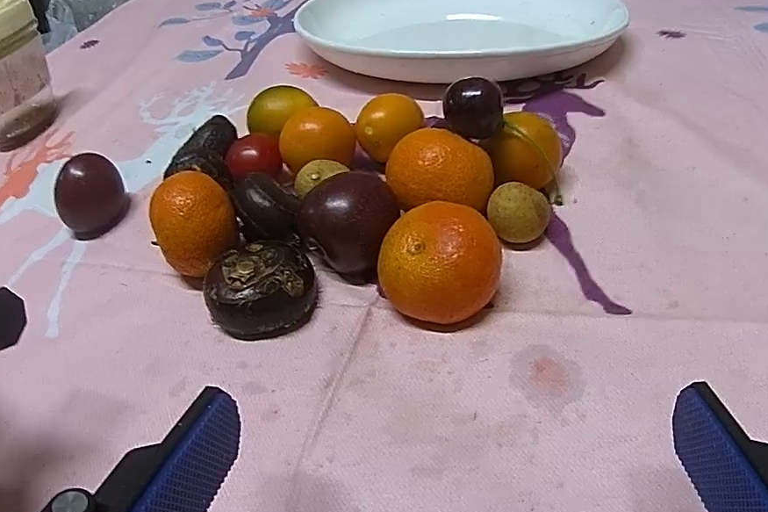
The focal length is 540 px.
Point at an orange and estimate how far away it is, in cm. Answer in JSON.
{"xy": [438, 263], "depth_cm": 17.6}
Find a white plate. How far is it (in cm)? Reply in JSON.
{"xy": [423, 26], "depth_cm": 43.2}
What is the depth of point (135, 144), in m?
0.308
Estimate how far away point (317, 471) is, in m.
0.144
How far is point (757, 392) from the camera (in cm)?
15.6
